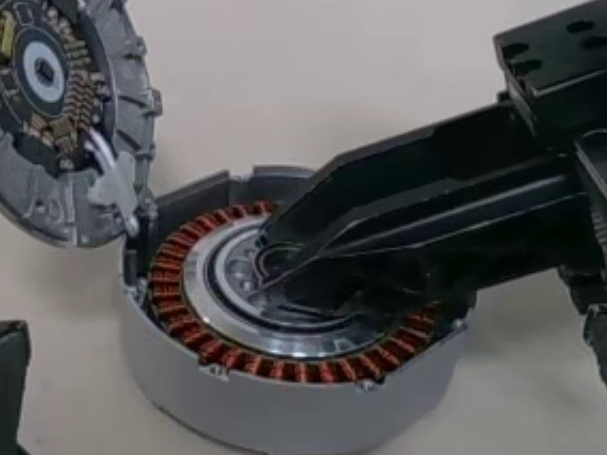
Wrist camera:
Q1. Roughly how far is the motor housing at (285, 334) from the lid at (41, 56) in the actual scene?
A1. 0.088 m

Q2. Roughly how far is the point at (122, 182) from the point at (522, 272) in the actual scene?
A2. 0.097 m

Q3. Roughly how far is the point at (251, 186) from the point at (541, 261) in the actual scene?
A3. 0.083 m

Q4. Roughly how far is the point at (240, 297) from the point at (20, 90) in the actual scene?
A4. 0.070 m

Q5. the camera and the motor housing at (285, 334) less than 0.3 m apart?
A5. yes

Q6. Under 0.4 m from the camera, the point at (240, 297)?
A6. yes

